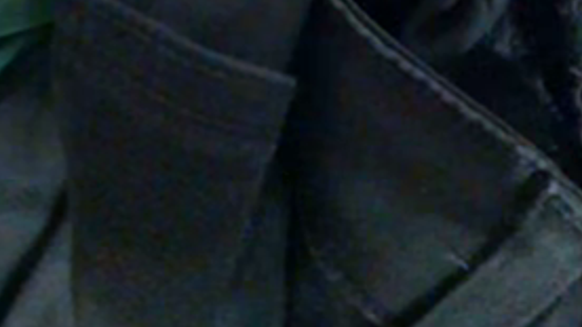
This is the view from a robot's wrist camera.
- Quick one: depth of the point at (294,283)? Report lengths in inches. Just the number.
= 5.1
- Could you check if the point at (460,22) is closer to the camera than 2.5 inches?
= No
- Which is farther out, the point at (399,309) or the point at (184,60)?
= point at (399,309)
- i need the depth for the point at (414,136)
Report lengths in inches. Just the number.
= 4.4
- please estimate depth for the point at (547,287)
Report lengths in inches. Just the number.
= 4.6
